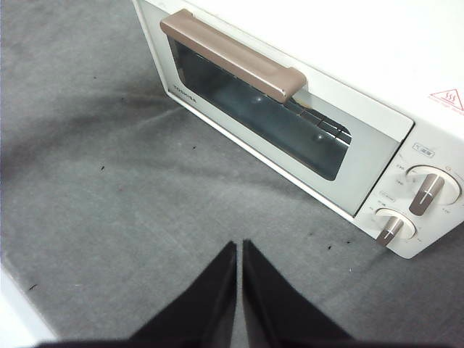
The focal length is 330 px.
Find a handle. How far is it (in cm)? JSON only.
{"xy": [278, 81], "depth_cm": 23.8}
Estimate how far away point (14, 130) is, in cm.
48.0
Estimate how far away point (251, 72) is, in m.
0.246
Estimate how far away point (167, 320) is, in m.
0.073
